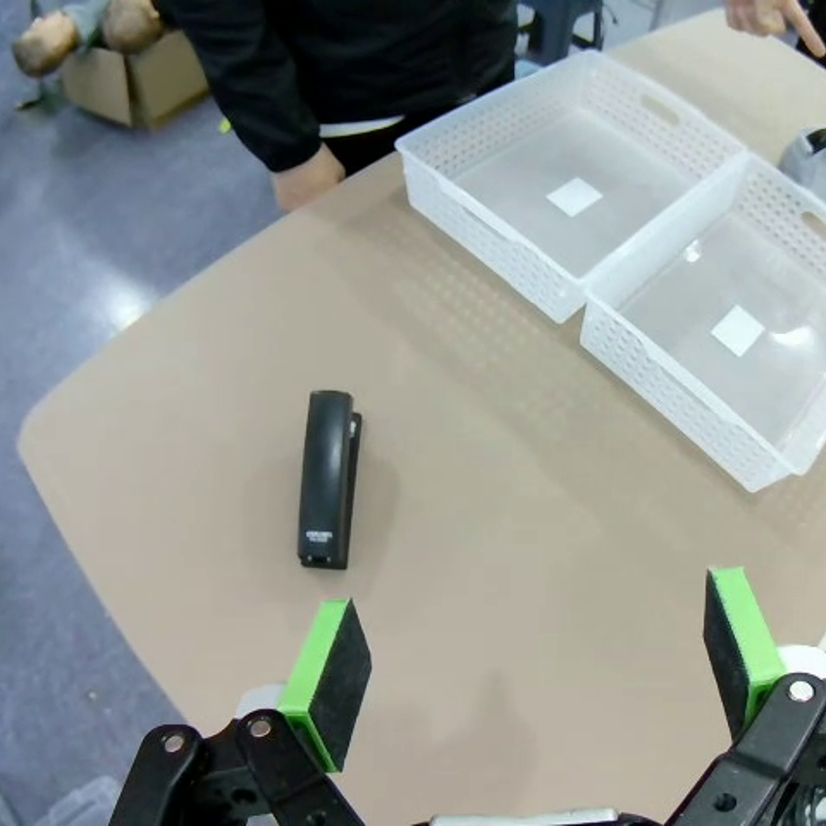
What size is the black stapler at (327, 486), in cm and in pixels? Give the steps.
True size ≈ 11.9 cm
Endpoints: (319, 567), (337, 391)
Apparent size = √((337 - 319)² + (567 - 391)²) = 177 px
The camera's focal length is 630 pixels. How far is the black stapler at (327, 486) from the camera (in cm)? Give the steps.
Distance = focal length · true size / apparent size = 630 · 11.9 / 177 = 42.4 cm
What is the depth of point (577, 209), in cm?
59.0
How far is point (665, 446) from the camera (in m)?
0.487
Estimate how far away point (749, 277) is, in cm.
57.5
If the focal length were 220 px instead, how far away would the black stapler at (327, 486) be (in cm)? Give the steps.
Distance = focal length · true size / apparent size = 220 · 11.9 / 177 = 14.8 cm
